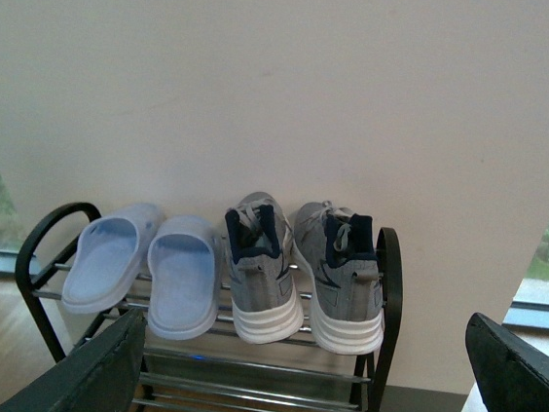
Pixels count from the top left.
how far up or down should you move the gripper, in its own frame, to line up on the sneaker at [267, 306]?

20.4 centimeters down

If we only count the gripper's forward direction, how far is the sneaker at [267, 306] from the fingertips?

24.6 centimeters

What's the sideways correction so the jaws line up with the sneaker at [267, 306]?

1.7 centimeters to the left

